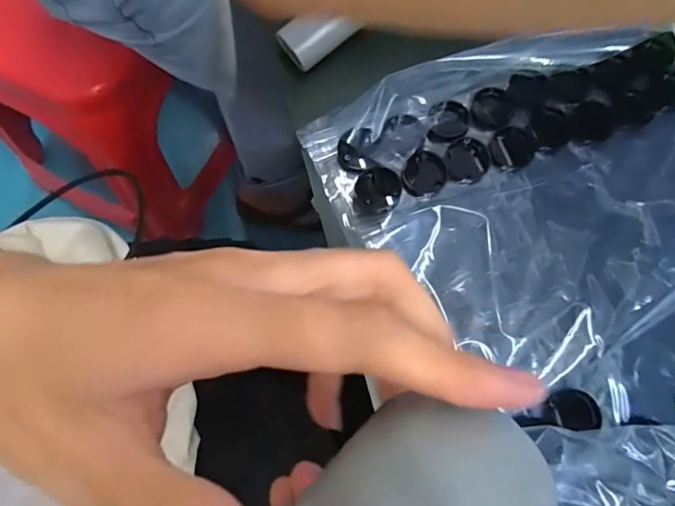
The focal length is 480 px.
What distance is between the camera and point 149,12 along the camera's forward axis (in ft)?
1.575

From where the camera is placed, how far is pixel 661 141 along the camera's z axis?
1.100 ft

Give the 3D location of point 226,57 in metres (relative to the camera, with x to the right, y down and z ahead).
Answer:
(-0.128, -0.225, 0.552)

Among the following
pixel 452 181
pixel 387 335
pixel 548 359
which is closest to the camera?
pixel 387 335

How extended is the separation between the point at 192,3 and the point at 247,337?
19.09 inches

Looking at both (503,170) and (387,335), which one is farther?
(503,170)

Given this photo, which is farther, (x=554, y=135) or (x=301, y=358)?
(x=554, y=135)

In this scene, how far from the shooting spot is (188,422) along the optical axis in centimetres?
41.7

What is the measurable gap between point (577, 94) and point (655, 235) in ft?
0.366

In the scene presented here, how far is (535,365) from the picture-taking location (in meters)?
0.277

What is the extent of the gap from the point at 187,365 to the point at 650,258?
32.0cm

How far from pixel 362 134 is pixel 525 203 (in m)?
0.119

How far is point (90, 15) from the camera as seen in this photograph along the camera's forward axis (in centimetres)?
47.9

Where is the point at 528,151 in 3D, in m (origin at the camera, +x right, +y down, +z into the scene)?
(0.132, -0.070, 0.328)

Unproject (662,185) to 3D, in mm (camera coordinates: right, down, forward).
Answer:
(223, -46, 326)

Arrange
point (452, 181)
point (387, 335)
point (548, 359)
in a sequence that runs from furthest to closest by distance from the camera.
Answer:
point (452, 181) → point (548, 359) → point (387, 335)

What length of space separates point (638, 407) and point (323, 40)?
31.3 cm

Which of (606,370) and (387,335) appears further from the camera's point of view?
(606,370)

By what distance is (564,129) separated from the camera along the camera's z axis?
33.4 centimetres

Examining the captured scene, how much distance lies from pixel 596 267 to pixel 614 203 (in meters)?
0.049

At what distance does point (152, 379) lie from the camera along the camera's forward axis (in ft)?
0.363

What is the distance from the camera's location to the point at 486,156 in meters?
0.324

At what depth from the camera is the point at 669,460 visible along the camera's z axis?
0.274 m
